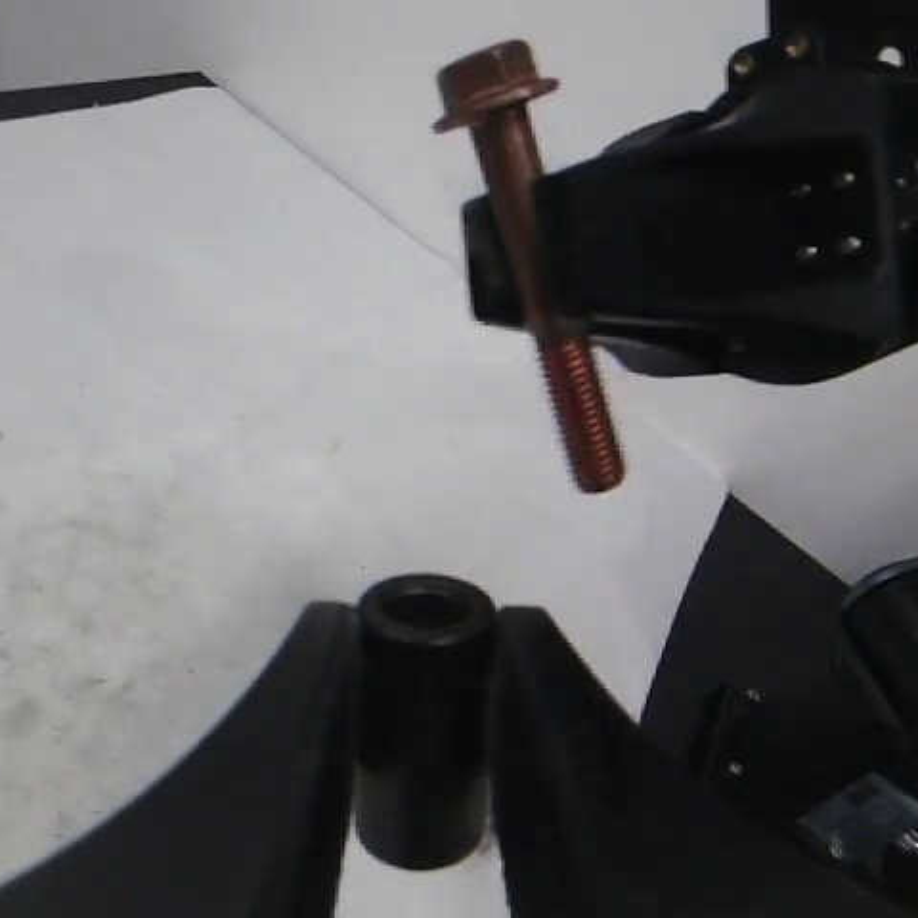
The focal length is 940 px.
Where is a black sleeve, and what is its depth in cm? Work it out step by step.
Pixel: (423, 712)
Opposite edges: (423, 869), (427, 574)
Size in pixels = √((427 - 423)² + (869 - 574)²) = 295 px
True size ≈ 3.5 cm
Distance from the camera = focal length × true size / size in pixels = 940 × 3.5 / 295 = 11.2 cm
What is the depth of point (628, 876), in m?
0.063
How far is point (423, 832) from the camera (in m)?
0.113
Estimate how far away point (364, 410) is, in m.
0.637
